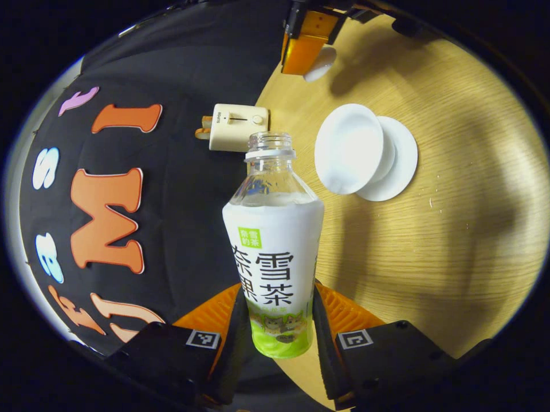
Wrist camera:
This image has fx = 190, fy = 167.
<question>How far does the camera sit from pixel (284, 230) (cm)? Roughly is fine. Number only.</question>
<answer>8</answer>
<question>How far does the camera sit from pixel (369, 236) (cm)? Roughly is fine. Number only.</question>
<answer>20</answer>
<question>How far does the camera sit from pixel (331, 215) (cm)? Roughly is fine. Number only.</question>
<answer>27</answer>
<question>How far does the camera sit from pixel (413, 245) (cm)? Roughly is fine. Number only.</question>
<answer>14</answer>
<question>How far does the camera sit from pixel (210, 102) (cm)? Roughly is fine. Number only.</question>
<answer>55</answer>
<question>How far does the camera sit from pixel (193, 286) (cm)? Roughly is fine. Number only.</question>
<answer>54</answer>
<question>Pixel (369, 236) from pixel (284, 230), distance (cm)? Roughly is fine. Number only.</question>
<answer>16</answer>
